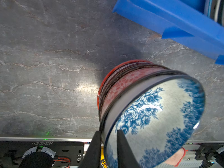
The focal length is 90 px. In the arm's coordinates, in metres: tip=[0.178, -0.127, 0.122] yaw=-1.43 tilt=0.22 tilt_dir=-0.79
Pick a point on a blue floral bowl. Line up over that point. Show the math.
Blue floral bowl: at (152, 116)
Spot straight below the gripper: (96, 89)
Gap right in the picture: about 0.079 m
Gap up in the picture: about -0.015 m
Picture right, in the arm's axes = (cos(yaw), sin(yaw)) = (cos(-1.43), sin(-1.43)) = (0.140, -0.990)
Picture up, in the arm's axes = (-sin(yaw), cos(yaw)) = (0.990, 0.140)
Move = gap right * picture right + gap up * picture up = 0.079 * (0.140, -0.990) + (-0.015) * (0.990, 0.140) = (-0.004, -0.080) m
New position = tip + move = (0.178, -0.127) + (-0.004, -0.080) = (0.174, -0.207) m
Length of the move = sqrt((-0.004)^2 + (-0.080)^2) = 0.080 m
Lined up already (within 0.02 m)? 0.080 >= 0.02, so no
